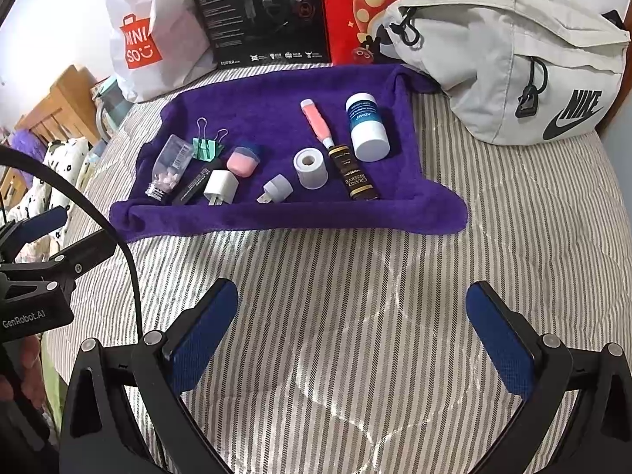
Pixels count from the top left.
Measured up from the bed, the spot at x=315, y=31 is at 63 millimeters.
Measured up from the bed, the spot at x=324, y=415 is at 0 millimeters.
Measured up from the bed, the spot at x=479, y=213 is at 0 millimeters.
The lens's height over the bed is 229 millimeters.
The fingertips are 99 millimeters off the bed.
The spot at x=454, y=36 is 112 millimeters above the bed.
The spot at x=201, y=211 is 35 millimeters above the bed.
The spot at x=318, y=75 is 33 millimeters above the bed.
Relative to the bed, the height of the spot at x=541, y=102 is 83 millimeters.
